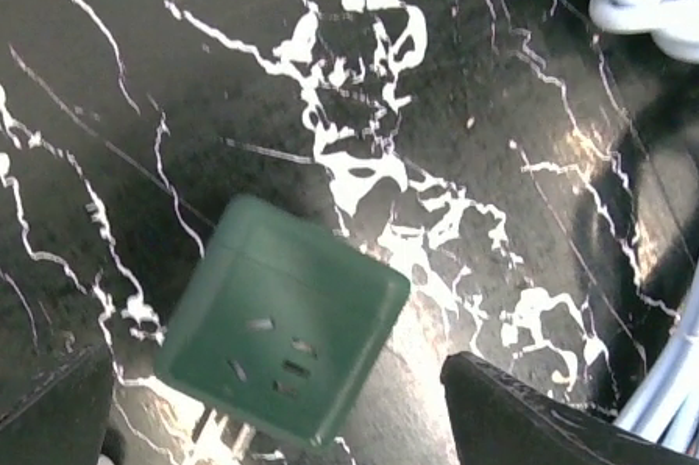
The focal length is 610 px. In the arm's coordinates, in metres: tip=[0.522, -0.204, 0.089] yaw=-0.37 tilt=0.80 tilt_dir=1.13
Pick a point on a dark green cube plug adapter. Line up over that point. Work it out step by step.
Dark green cube plug adapter: pixel (284, 319)
Where the gripper would land: (278, 353)
Gap right in the image ≈ 0.002 m
Gap up in the image ≈ 0.009 m
Image right, in the arm's axes = (cos(yaw), sin(yaw)) = (cos(-0.37), sin(-0.37)) = (0.932, -0.362)
Image up, in the arm's axes = (-sin(yaw), cos(yaw)) = (0.362, 0.932)
Move = gap right × image right + gap up × image up = 0.002 × (0.932, -0.362) + 0.009 × (0.362, 0.932) = (0.005, 0.008) m
New position = tip + move = (0.522, -0.204) + (0.005, 0.008) = (0.527, -0.196) m
Length of the move = √(0.005² + 0.008²) = 0.009 m
Lined up to begin with (within 0.02 m)? 0.009 < 0.02, so yes
